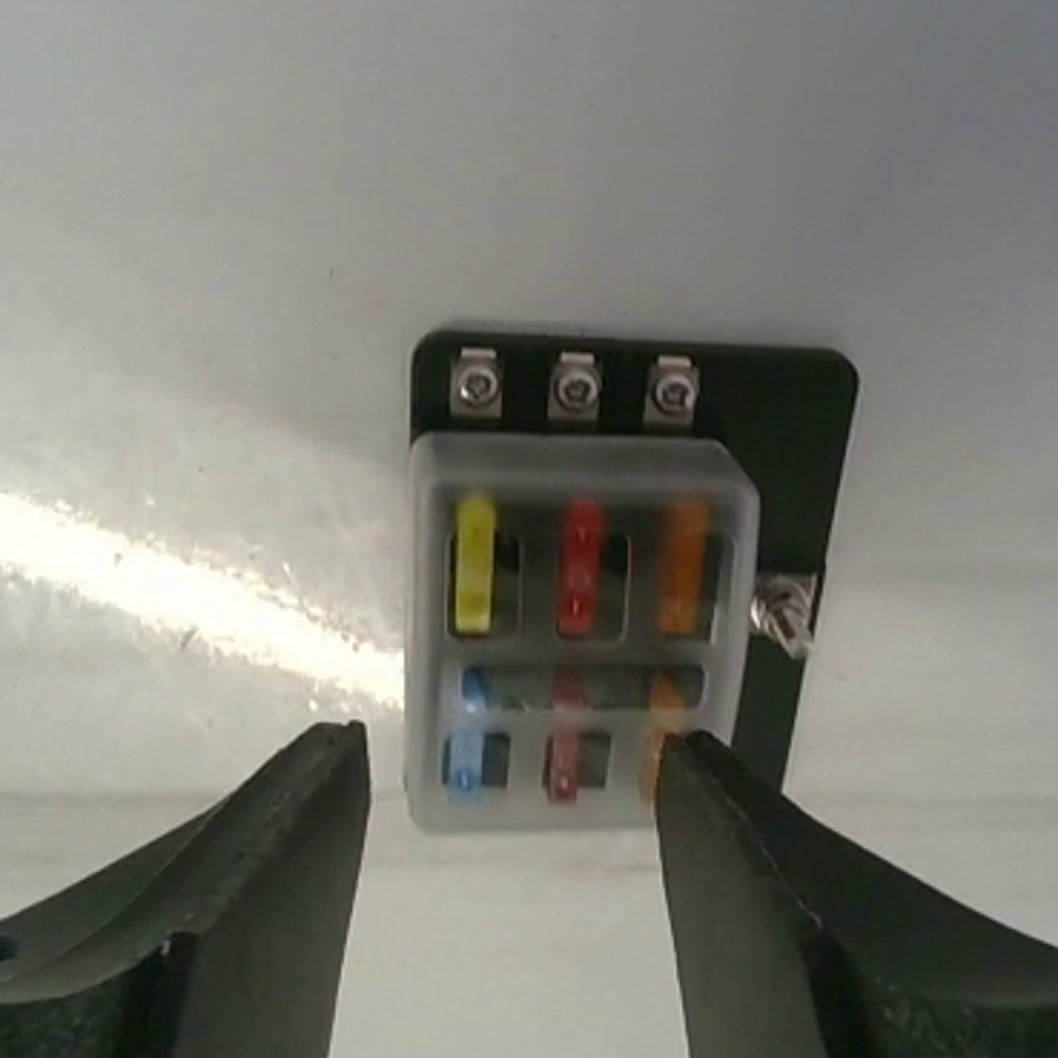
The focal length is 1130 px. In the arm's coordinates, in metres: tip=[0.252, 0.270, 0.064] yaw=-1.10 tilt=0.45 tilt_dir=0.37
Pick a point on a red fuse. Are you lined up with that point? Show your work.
Red fuse: at (586, 523)
Where the gripper would land: (489, 681)
Gap right in the picture ≈ 0.014 m
Gap up in the picture ≈ 0.024 m
Picture right, in the arm's axes = (cos(yaw), sin(yaw)) = (cos(-1.10), sin(-1.10)) = (0.454, -0.891)
Picture up, in the arm's axes = (-sin(yaw), cos(yaw)) = (0.891, 0.454)
Move = gap right × picture right + gap up × picture up = 0.014 × (0.454, -0.891) + 0.024 × (0.891, 0.454) = (0.028, -0.002) m
New position = tip + move = (0.252, 0.270) + (0.028, -0.002) = (0.280, 0.268) m
Distance to move = √(0.028² + (-0.002)²) = 0.028 m
Lined up (within 0.02 m)? 0.028 ≥ 0.02, so no
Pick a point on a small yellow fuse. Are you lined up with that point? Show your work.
Small yellow fuse: at (477, 520)
Where the gripper would land: (489, 681)
Gap right in the picture ≈ -0.001 m
Gap up in the picture ≈ 0.025 m
Picture right, in the arm's axes = (cos(yaw), sin(yaw)) = (cos(-1.10), sin(-1.10)) = (0.454, -0.891)
Picture up, in the arm's axes = (-sin(yaw), cos(yaw)) = (0.891, 0.454)
Move = gap right × picture right + gap up × picture up = -0.001 × (0.454, -0.891) + 0.025 × (0.891, 0.454) = (0.022, 0.012) m
New position = tip + move = (0.252, 0.270) + (0.022, 0.012) = (0.274, 0.282) m
Distance to move = √(0.022² + 0.012²) = 0.025 m
Lined up (within 0.02 m)? 0.025 ≥ 0.02, so no
